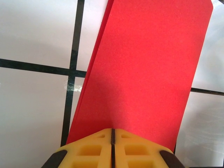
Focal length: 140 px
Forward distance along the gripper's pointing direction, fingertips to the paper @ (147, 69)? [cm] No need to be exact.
Roughly 3 centimetres.
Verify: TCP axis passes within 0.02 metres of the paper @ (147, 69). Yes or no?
No.
